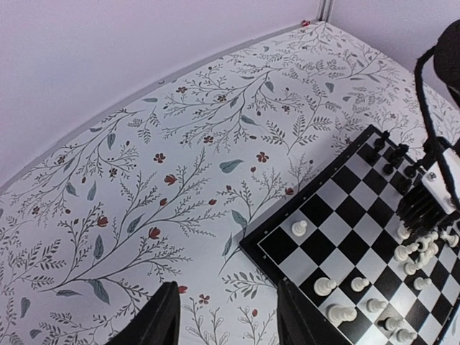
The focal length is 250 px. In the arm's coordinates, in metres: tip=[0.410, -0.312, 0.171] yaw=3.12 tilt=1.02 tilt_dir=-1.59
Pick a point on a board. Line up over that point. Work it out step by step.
Board: pixel (347, 205)
Where the gripper would land: (229, 304)
Offset right in the picture ≈ 0.145 m
Offset up in the picture ≈ 0.105 m
Picture right, in the arm's axes = (cos(yaw), sin(yaw)) = (cos(3.12), sin(3.12)) = (-1.000, 0.022)
Picture up, in the arm's axes = (-sin(yaw), cos(yaw)) = (-0.022, -1.000)
Move = offset right × picture right + offset up × picture up = 0.145 × (-1.000, 0.022) + 0.105 × (-0.022, -1.000) = (-0.147, -0.102) m
New position = tip + move = (0.410, -0.312) + (-0.147, -0.102) = (0.263, -0.414) m
Distance to move = √((-0.147)² + (-0.102)²) = 0.179 m
Lined up to begin with (within 0.02 m)? 0.179 ≥ 0.02, so no
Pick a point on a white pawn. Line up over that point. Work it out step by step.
White pawn: pixel (325, 285)
Where the gripper would land: (229, 304)
Offset right in the picture ≈ 0.099 m
Offset up in the picture ≈ 0.012 m
Picture right, in the arm's axes = (cos(yaw), sin(yaw)) = (cos(3.12), sin(3.12)) = (-1.000, 0.022)
Picture up, in the arm's axes = (-sin(yaw), cos(yaw)) = (-0.022, -1.000)
Move = offset right × picture right + offset up × picture up = 0.099 × (-1.000, 0.022) + 0.012 × (-0.022, -1.000) = (-0.099, -0.010) m
New position = tip + move = (0.410, -0.312) + (-0.099, -0.010) = (0.311, -0.322) m
Distance to move = √((-0.099)² + (-0.010)²) = 0.100 m
Lined up to begin with (within 0.02 m)? 0.100 ≥ 0.02, so no
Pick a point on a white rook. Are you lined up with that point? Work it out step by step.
White rook: pixel (339, 314)
Where the gripper would land: (229, 304)
Offset right in the picture ≈ 0.113 m
Offset up in the picture ≈ -0.022 m
Picture right, in the arm's axes = (cos(yaw), sin(yaw)) = (cos(3.12), sin(3.12)) = (-1.000, 0.022)
Picture up, in the arm's axes = (-sin(yaw), cos(yaw)) = (-0.022, -1.000)
Move = offset right × picture right + offset up × picture up = 0.113 × (-1.000, 0.022) + (-0.022) × (-0.022, -1.000) = (-0.113, 0.024) m
New position = tip + move = (0.410, -0.312) + (-0.113, 0.024) = (0.297, -0.288) m
Distance to move = √((-0.113)² + 0.024²) = 0.116 m
Lined up (within 0.02 m)? 0.116 ≥ 0.02, so no
